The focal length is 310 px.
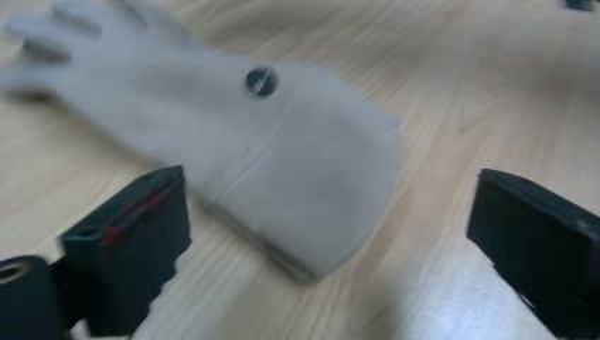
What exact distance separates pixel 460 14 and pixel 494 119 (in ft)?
0.420

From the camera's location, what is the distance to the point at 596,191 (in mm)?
152

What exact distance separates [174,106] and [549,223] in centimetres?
14.8

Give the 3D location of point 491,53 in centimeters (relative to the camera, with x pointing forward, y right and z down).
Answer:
(22.5, 14.1, -8.6)

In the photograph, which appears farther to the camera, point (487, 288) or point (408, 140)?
point (408, 140)

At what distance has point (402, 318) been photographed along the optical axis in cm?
11.6

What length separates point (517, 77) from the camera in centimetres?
20.8

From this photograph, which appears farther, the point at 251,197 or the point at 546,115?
the point at 546,115

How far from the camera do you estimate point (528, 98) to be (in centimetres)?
19.5

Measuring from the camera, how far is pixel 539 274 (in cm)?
6.9

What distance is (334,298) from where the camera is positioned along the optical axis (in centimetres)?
12.0

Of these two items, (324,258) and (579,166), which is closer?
(324,258)

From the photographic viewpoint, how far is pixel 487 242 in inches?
3.30

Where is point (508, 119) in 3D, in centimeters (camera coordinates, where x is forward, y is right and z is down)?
(18.3, 12.5, -3.0)

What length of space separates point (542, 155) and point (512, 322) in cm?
9.8

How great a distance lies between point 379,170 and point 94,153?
0.147 m

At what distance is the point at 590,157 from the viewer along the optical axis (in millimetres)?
166

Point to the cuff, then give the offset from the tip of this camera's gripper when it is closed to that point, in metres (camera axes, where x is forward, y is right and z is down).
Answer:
(312,206), offset (0.017, -0.005, 0.008)
